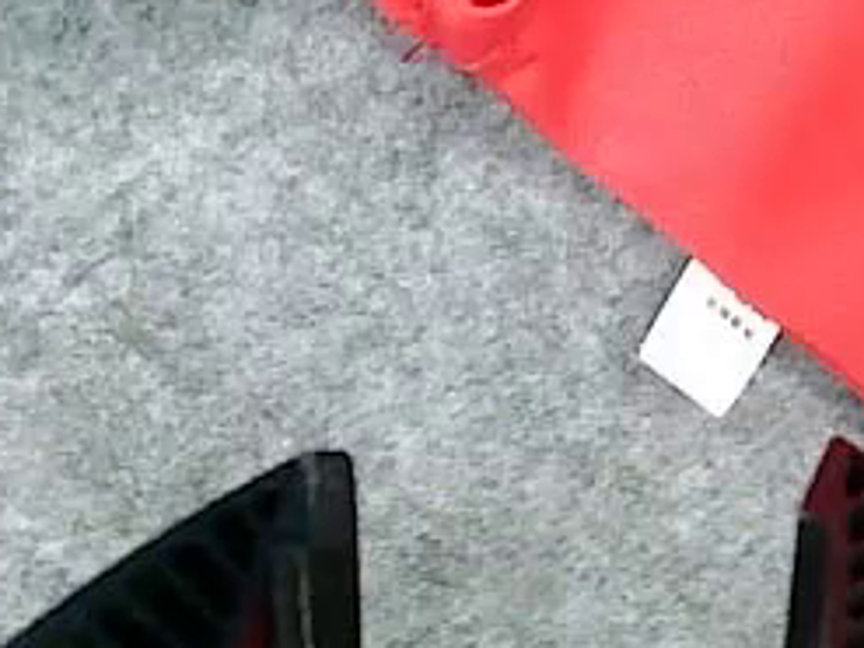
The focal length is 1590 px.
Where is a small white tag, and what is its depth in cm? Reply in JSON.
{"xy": [708, 345], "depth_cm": 22.5}
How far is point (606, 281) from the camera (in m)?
0.221
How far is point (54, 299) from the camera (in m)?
0.222
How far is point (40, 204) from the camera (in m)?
0.216
